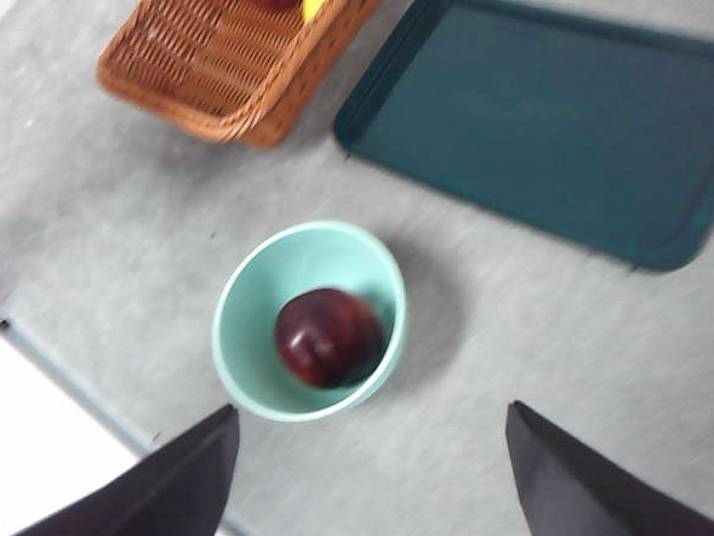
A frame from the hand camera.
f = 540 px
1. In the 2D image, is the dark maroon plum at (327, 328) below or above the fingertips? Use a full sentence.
The dark maroon plum at (327, 328) appears above the fingertips in the 2D image.
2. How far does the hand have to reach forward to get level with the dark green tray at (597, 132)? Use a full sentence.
Measured along the approach axis, the fingertips are short of the dark green tray by 25.9 cm.
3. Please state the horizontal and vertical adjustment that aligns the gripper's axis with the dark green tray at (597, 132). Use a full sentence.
The in-plane displacement from the gripper axis to the dark green tray at (597, 132) amounts to 14.4 cm to the right and 3.9 cm up.
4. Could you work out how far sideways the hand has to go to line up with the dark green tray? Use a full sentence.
The side-to-side move that centers the gripper on the dark green tray is 14.4 cm to the right.
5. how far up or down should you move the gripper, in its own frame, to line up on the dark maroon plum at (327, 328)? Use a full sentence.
For the arm to point straight at the dark maroon plum at (327, 328), its up/down shift in the gripper's frame is 5.8 cm down.
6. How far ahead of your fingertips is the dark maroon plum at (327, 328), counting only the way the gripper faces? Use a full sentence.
The dark maroon plum at (327, 328) lies ahead of the gripper tips, along the gripper axis, by 17.2 cm.
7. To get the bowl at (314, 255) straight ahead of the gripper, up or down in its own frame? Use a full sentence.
For pointing at the bowl at (314, 255), the required vertical shift in the gripper's frame is down.
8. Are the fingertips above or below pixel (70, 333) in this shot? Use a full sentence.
The fingertips appear below pixel (70, 333) in the shot.
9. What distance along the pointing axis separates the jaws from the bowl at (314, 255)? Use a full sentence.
Projected onto the approach axis, the distance from the fingertips to the bowl comes to 23.6 cm.
